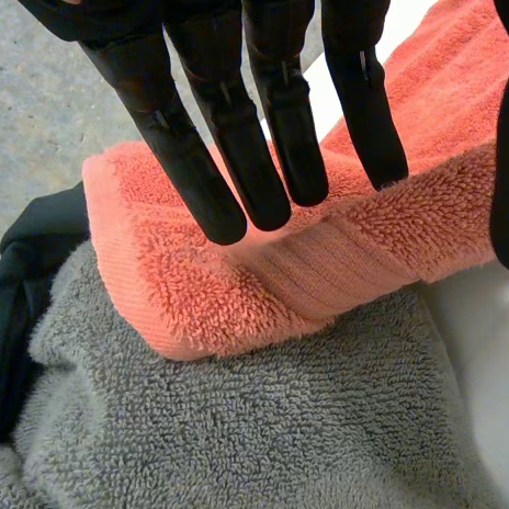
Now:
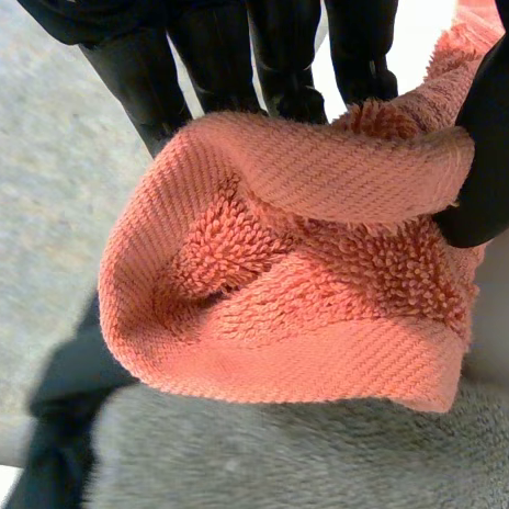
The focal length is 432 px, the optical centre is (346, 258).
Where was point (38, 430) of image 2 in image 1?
[8, 260]
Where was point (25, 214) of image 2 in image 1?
[17, 125]
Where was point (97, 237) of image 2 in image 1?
[81, 164]
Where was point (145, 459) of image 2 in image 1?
[100, 282]
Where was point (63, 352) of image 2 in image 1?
[44, 201]
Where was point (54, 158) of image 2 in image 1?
[57, 80]
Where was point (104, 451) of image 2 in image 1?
[65, 278]
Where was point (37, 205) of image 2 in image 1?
[31, 119]
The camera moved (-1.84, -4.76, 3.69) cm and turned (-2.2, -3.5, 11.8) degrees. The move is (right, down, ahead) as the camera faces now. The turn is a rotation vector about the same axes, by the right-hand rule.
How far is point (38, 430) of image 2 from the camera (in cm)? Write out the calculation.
In image 1: (8, 260)
Lens distortion: small
With the camera's turn undone = (8, 260) rotated by (2.2, 3.5, -11.8) degrees = (55, 307)
Shift in y = 307 - 430 = -123 px
Pixels from centre = 307 - 258 = 49 px
Depth = (focal length * move down - pixels from centre * move ahead) / shift = (432 * (-4.76) - 49 * 3.69) / (-123) = (-2056.32 - 180.81) / (-123) = -2237.13 / (-123) = 18.2 cm
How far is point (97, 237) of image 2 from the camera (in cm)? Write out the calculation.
In image 1: (81, 164)
Lens distortion: small
With the camera's turn undone = (81, 164) rotated by (2.2, 3.5, -11.8) degrees = (100, 202)
Shift in y = 202 - 237 = -35 px
Pixels from centre = 202 - 258 = -56 px
Depth = (focal length * move down - pixels from centre * move ahead) / shift = (432 * (-4.76) - (-56) * 3.69) / (-35) = (-2056.32 - (-206.64)) / (-35) = -1849.68 / (-35) = 52.8 cm
